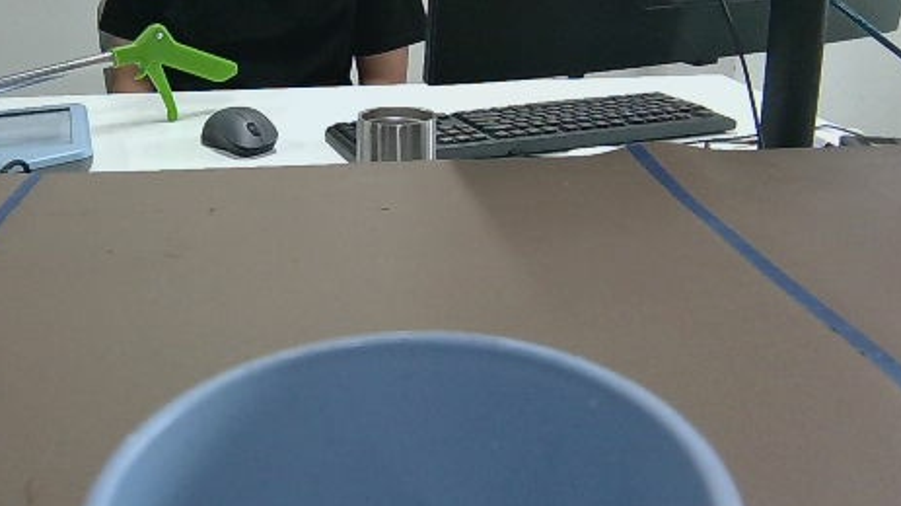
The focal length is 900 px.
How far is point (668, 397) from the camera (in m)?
0.329
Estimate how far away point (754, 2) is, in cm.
75.2
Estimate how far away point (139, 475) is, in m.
0.188
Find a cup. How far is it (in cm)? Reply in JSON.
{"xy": [386, 133], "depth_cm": 63.4}
